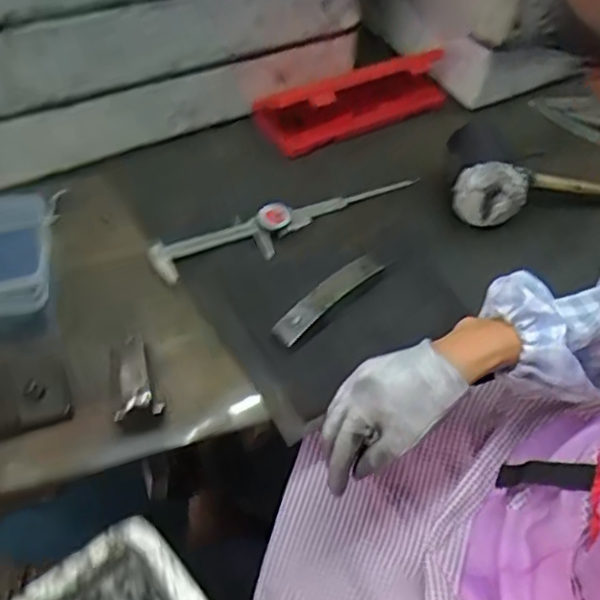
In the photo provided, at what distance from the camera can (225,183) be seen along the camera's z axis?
94.6 cm

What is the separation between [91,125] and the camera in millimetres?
771

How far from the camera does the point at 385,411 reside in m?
0.45

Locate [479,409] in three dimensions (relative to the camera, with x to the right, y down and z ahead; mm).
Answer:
(173, 105, 586)

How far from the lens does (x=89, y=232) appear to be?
67.5cm

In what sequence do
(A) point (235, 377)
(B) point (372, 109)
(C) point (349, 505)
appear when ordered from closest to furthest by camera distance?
(C) point (349, 505)
(A) point (235, 377)
(B) point (372, 109)

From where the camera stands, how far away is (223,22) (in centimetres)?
78.6

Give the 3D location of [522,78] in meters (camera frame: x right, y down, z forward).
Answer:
(0.330, -0.328, 0.907)

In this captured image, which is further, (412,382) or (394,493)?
(394,493)

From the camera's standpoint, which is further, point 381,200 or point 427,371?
point 381,200

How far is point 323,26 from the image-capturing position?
0.83m

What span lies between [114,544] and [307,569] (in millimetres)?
171

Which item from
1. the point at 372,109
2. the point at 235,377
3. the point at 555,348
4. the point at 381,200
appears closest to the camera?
the point at 555,348

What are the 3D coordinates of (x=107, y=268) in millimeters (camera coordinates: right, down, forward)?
(-211, -35, 667)

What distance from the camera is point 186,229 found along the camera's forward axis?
675 mm

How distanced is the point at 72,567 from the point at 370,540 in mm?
255

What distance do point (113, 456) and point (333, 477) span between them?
18.4cm

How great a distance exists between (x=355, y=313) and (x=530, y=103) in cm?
46.6

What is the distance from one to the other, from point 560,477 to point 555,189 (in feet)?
1.40

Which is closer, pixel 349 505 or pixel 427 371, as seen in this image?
pixel 427 371

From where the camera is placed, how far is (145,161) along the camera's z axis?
0.80m

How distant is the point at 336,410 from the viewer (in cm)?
48.0

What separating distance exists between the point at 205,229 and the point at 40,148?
0.27 meters
